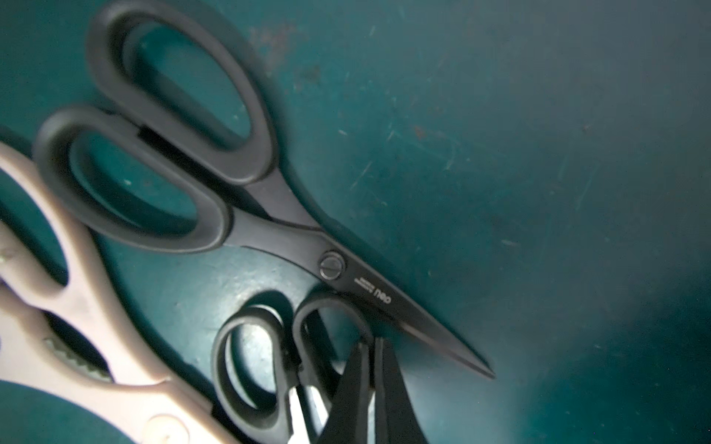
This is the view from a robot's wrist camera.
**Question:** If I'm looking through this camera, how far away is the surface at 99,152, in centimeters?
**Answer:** 9.1 centimeters.

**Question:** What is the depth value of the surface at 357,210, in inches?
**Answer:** 3.7 inches.

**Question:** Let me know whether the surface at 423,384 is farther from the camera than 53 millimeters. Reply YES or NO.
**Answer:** YES.

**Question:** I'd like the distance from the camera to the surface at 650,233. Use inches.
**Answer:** 3.8 inches.

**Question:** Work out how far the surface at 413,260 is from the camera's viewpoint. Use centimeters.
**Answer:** 9.7 centimeters.

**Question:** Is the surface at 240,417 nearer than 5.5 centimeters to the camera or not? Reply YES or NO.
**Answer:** NO.

